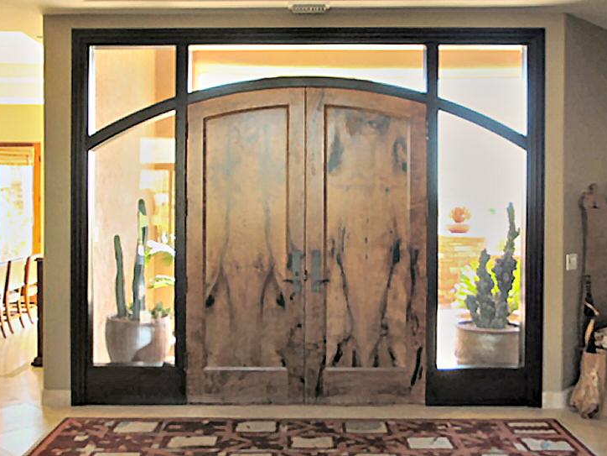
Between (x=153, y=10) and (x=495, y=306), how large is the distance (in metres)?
3.10

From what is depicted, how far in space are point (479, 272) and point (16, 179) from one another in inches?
279

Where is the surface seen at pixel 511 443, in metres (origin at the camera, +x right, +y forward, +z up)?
(1.21, 4.38, -1.26)

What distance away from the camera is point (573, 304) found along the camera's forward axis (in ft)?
17.0

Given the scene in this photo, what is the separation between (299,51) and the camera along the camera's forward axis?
5152 millimetres

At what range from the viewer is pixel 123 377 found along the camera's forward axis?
17.0ft

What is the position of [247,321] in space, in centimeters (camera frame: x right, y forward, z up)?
(-39, 519, -65)

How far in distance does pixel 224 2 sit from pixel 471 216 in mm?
2185

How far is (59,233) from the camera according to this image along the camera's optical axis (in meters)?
5.15

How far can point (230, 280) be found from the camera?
17.0 ft

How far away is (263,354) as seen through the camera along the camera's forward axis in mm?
5180

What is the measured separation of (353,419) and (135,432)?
138 centimetres

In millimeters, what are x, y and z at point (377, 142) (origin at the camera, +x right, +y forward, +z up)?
(512, 5155, 590)

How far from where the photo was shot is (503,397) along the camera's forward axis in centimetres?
516

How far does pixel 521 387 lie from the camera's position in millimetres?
5158

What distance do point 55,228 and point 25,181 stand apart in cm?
534

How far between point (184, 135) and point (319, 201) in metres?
1.03

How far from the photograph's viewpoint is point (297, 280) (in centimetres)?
516
